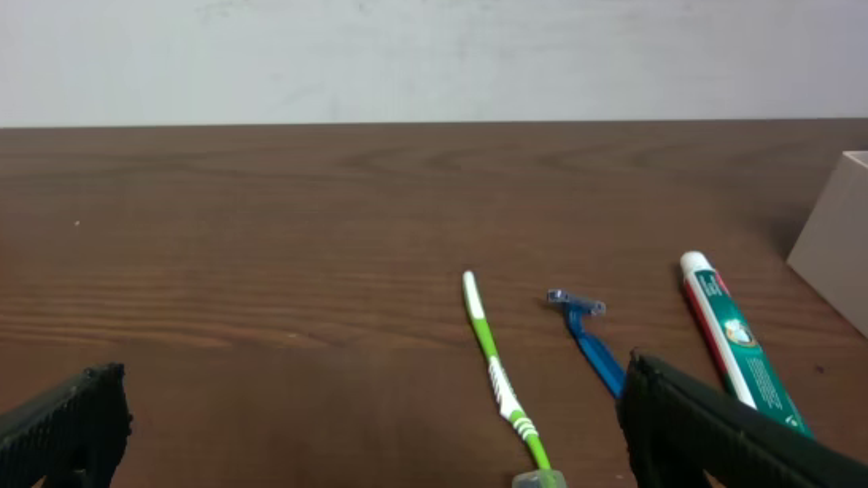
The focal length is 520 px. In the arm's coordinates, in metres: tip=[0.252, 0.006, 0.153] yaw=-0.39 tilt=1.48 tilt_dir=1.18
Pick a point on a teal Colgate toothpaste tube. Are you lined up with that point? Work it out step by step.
Teal Colgate toothpaste tube: pixel (752, 382)
Spot straight below the gripper: below the image
Offset right in the image ~ 0.208 m
Offset up in the image ~ 0.120 m
Image right, in the arm's axes = (cos(yaw), sin(yaw)) = (cos(-0.39), sin(-0.39)) = (0.925, -0.380)
Image up, in the arm's axes = (-sin(yaw), cos(yaw)) = (0.380, 0.925)
Move = offset right * image right + offset up * image up = 0.208 * (0.925, -0.380) + 0.120 * (0.380, 0.925) = (0.238, 0.032) m
New position = tip + move = (0.252, 0.006) + (0.238, 0.032) = (0.490, 0.038) m
Distance to move = sqrt(0.238**2 + 0.032**2) = 0.240 m
Lined up (within 0.02 m)? 0.240 >= 0.02, so no
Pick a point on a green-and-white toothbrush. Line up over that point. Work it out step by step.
Green-and-white toothbrush: pixel (480, 326)
Spot straight below the gripper: below the image
Offset right in the image ~ 0.074 m
Offset up in the image ~ 0.171 m
Image right, in the arm's axes = (cos(yaw), sin(yaw)) = (cos(-0.39), sin(-0.39)) = (0.925, -0.380)
Image up, in the arm's axes = (-sin(yaw), cos(yaw)) = (0.380, 0.925)
Move = offset right * image right + offset up * image up = 0.074 * (0.925, -0.380) + 0.171 * (0.380, 0.925) = (0.133, 0.130) m
New position = tip + move = (0.252, 0.006) + (0.133, 0.130) = (0.385, 0.136) m
Distance to move = sqrt(0.133**2 + 0.130**2) = 0.186 m
Lined up before the move (within 0.02 m)? 0.186 >= 0.02, so no
